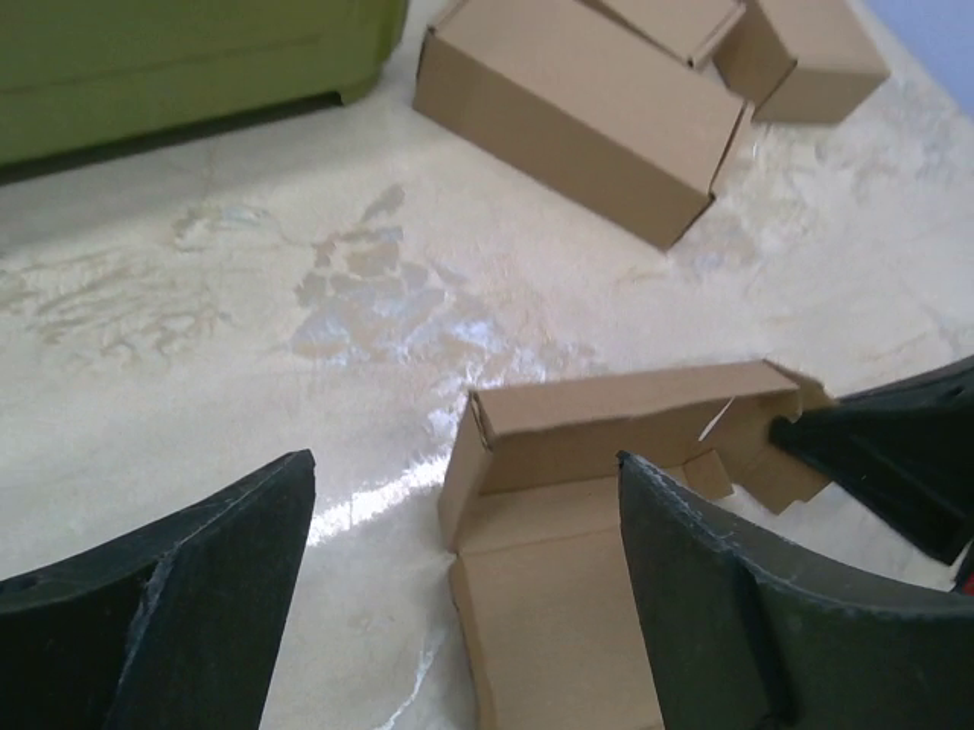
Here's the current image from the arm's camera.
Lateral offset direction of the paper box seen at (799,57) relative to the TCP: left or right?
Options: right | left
right
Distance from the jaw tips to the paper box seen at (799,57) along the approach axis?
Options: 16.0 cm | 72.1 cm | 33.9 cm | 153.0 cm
33.9 cm
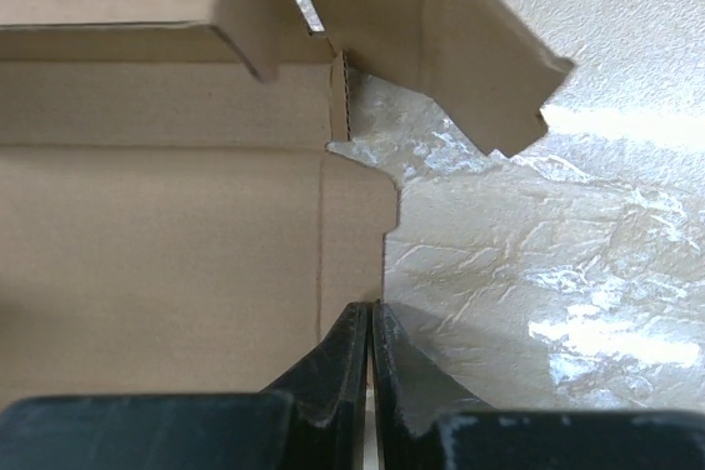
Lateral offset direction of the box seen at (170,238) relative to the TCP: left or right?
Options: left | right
left
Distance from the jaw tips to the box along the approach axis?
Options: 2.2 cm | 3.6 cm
2.2 cm
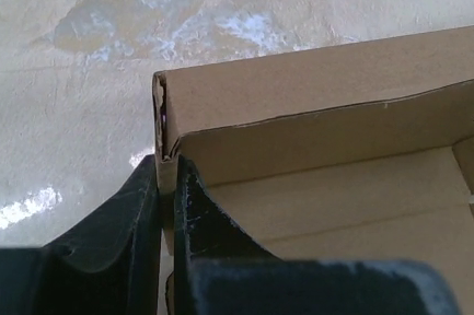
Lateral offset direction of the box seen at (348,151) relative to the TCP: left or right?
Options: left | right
right
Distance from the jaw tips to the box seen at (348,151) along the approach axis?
1.7 cm
